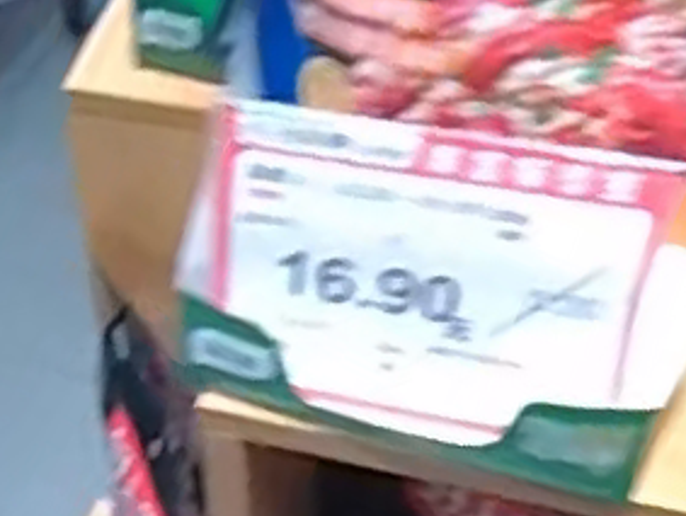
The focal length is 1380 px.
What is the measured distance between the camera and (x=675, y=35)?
48.3 cm

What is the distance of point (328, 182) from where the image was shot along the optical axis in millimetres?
461

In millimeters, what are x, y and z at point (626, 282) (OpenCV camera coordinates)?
(88, 8, 451)

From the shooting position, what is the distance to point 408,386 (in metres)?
0.49

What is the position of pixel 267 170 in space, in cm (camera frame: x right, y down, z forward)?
(-2.5, -2.9, 46.3)

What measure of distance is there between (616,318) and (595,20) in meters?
0.10

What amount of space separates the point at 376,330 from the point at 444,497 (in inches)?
7.89

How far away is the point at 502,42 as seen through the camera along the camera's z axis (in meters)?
0.48

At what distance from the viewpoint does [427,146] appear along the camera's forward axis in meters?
0.45

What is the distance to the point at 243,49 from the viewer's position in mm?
536

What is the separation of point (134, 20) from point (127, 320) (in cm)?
15.1

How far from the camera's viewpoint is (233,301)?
48.1 centimetres

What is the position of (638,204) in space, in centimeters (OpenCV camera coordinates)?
(8.9, -1.6, 43.8)

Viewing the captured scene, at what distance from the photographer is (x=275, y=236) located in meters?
0.47

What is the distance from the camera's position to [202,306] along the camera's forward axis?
18.57 inches

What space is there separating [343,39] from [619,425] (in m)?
0.17

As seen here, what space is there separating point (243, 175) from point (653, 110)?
0.14 m

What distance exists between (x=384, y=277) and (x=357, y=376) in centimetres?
4.0
